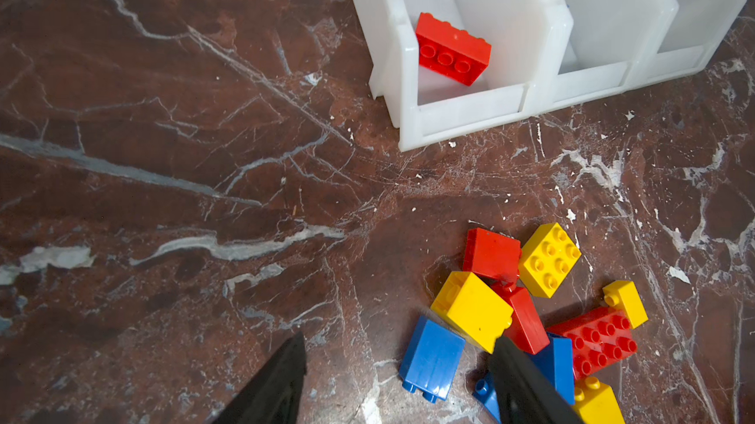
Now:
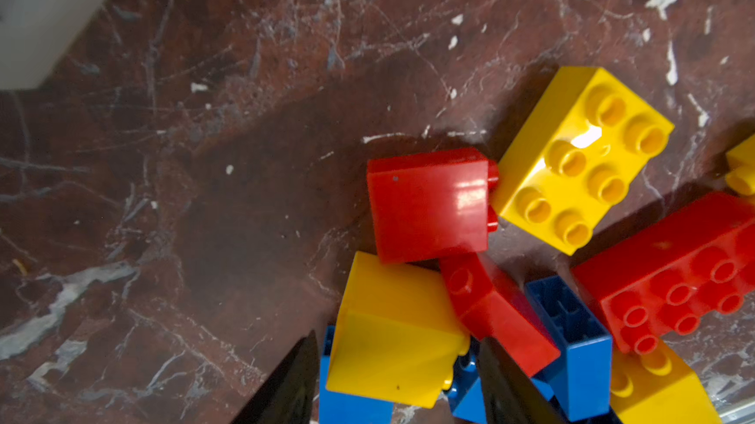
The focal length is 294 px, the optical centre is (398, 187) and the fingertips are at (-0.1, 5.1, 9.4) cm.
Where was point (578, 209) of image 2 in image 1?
[552, 274]
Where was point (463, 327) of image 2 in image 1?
[509, 307]
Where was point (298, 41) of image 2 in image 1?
[457, 178]
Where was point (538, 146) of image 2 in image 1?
[537, 243]
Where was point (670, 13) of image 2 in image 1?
[573, 222]
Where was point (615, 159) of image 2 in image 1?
[564, 257]
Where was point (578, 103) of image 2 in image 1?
[551, 230]
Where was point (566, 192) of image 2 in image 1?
[548, 263]
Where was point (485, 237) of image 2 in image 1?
[515, 276]
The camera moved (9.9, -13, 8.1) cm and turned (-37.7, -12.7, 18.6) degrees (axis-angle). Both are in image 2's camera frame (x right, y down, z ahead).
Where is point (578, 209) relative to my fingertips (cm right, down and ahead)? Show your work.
Match in image 1: (552, 274)
Lens distortion: small
Corrected for the turn = (552, 274) rotated by (37.7, 12.7, -18.6) degrees = (659, -12)
Disparity in y = -12 − 209 = -221 px
Pixels from centre = -12 − 187 = -199 px
Depth = (focal length × move down − pixels from centre × move ahead) ÷ disparity = (294 × (-13) − (-199) × 8.1) ÷ (-221) = (-3822 − (-1611.9)) ÷ (-221) = -2210.1 ÷ (-221) = 10.0 cm
Right of the camera = (x − centre x) × depth ÷ focal length = (578 − 398) × 10.0 ÷ 294 = 6.1 cm
Down from the camera = (y − centre y) × depth ÷ focal length = (209 − 187) × 10.0 ÷ 294 = 0.7 cm
Offset = (right, down, depth) − fingertips = (6.1, 0.7, 10.0) − (-0.1, 5.1, 9.4) = (6.2, -4.4, 0.6) cm
Would the fingertips close on that exact spot? no
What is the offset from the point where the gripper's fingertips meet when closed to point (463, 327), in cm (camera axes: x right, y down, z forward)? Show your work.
Match in image 1: (509, 307)
Lens distortion: small
Corrected for the turn = (509, 307) rotated by (37.7, 12.7, -18.6) degrees = (596, 51)
Disparity in y = 51 − 327 = -276 px
Pixels from centre = 51 − 187 = -136 px
Depth = (focal length × move down − pixels from centre × move ahead) ÷ disparity = (294 × (-13) − (-136) × 8.1) ÷ (-276) = (-3822 − (-1101.6)) ÷ (-276) = -2720.4 ÷ (-276) = 9.9 cm
Right of the camera ≈ 2.2 cm
Down from the camera ≈ 4.4 cm
Offset = (right, down, depth) − fingertips = (2.2, 4.4, 9.9) − (-0.1, 5.1, 9.4) = (2.3, -0.7, 0.5) cm
Would the fingertips close on that exact spot? maybe
